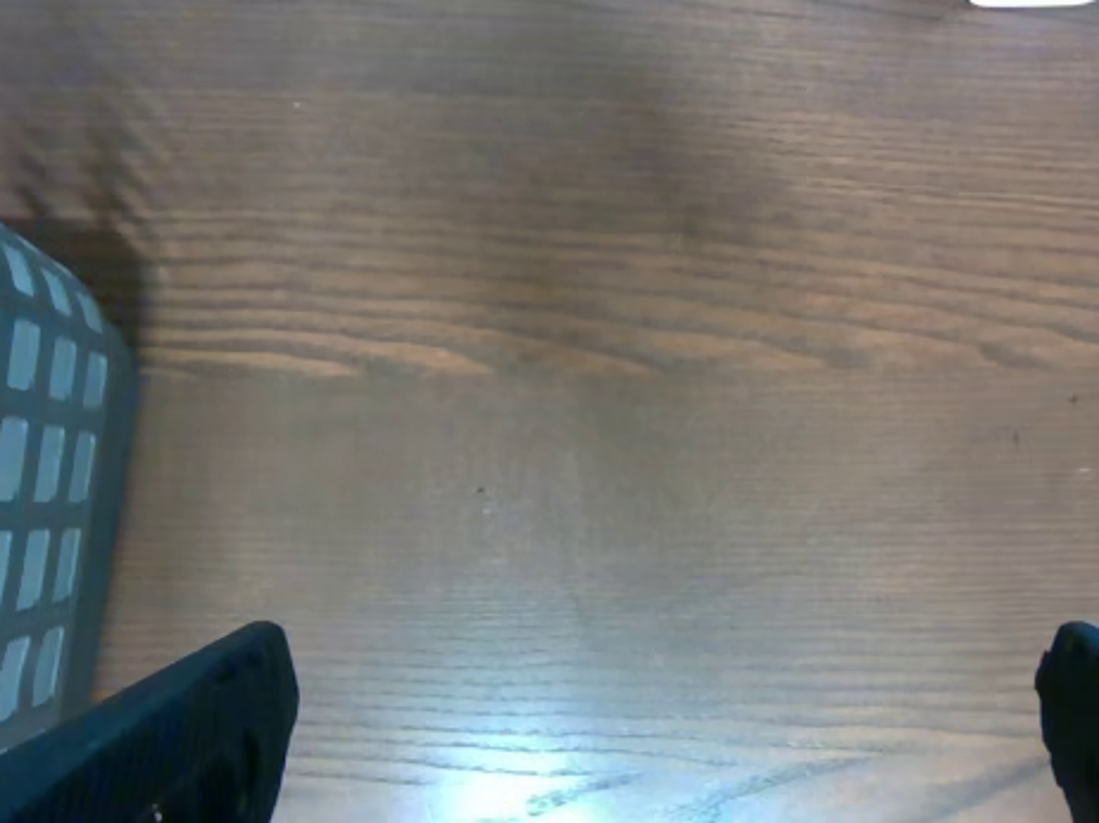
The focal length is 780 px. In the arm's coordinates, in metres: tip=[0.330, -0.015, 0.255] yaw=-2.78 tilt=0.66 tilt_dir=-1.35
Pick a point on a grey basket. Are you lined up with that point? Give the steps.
Grey basket: pixel (13, 360)
Spot straight below the gripper: (594, 581)
Error right in the picture ≈ -0.194 m
Error up in the picture ≈ 0.072 m
Picture right, in the arm's axes = (cos(yaw), sin(yaw)) = (cos(-2.78), sin(-2.78)) = (-0.935, -0.354)
Picture up, in the arm's axes = (-sin(yaw), cos(yaw)) = (0.354, -0.935)
Move = error right × picture right + error up × picture up = -0.194 × (-0.935, -0.354) + 0.072 × (0.354, -0.935) = (0.207, 0.001) m
Goal = tip + move = (0.330, -0.015) + (0.207, 0.001) = (0.537, -0.014) m
Length of the move = √(0.207² + 0.001²) = 0.207 m
Lined up (within 0.02 m)? 0.207 ≥ 0.02, so no
